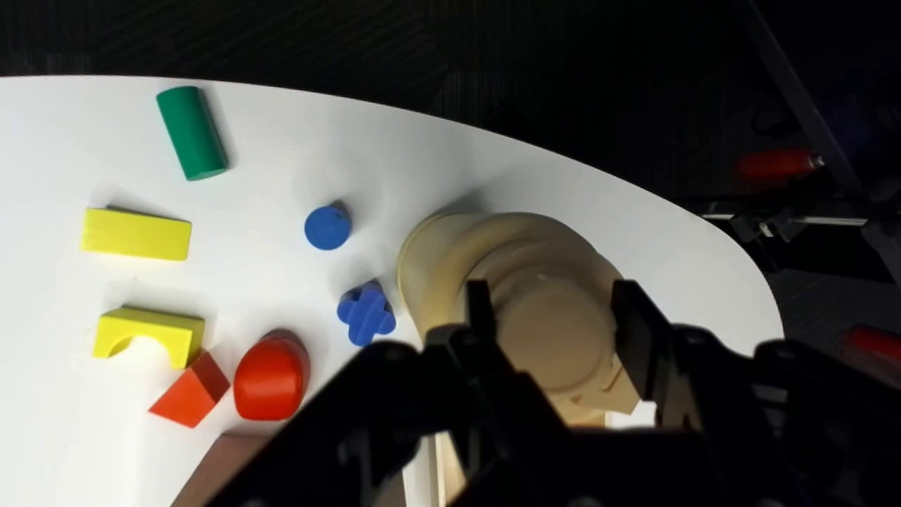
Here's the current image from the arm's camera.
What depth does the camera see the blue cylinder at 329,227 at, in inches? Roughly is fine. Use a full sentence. The distance from the camera to the blue cylinder at 329,227 is 14 in.
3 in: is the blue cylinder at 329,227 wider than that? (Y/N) N
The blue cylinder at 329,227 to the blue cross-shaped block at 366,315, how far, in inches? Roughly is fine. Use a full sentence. In the real scene, the blue cylinder at 329,227 and the blue cross-shaped block at 366,315 are separated by 3 in, point to point.
